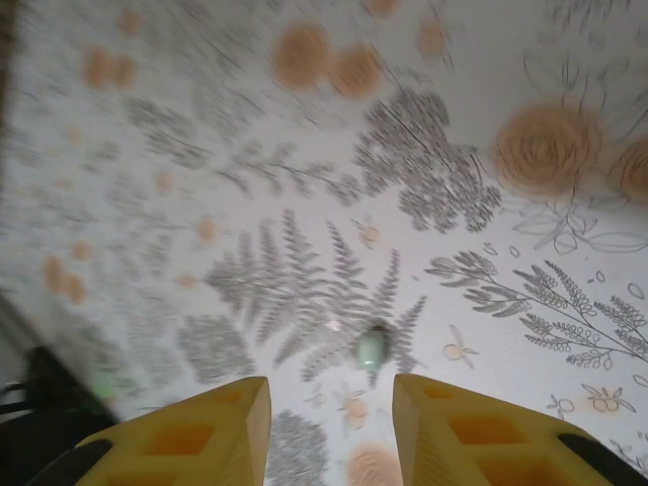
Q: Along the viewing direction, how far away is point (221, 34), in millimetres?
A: 267 mm
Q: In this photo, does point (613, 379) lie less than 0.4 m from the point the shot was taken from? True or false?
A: True
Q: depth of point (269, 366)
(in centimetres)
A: 25.7 cm
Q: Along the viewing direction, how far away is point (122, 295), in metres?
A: 0.334 m
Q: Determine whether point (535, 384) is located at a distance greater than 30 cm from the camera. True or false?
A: False
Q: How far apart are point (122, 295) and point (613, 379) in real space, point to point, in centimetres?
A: 34.0 cm
